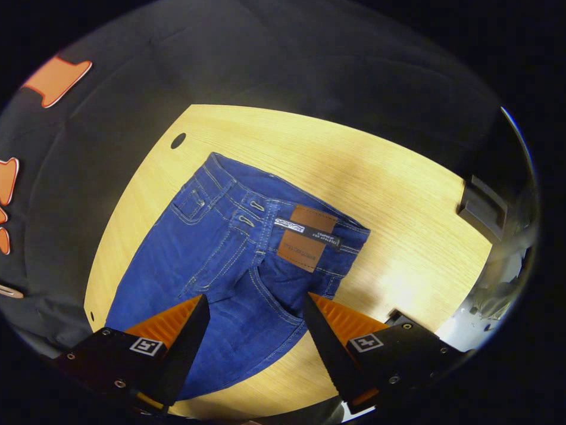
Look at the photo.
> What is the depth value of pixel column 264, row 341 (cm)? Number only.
15.3
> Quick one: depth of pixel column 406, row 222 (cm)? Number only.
17.0
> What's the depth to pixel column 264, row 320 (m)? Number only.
0.162
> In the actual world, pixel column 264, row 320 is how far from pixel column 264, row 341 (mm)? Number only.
29
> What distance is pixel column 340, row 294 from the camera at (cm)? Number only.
16.8
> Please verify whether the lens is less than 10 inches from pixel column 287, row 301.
yes
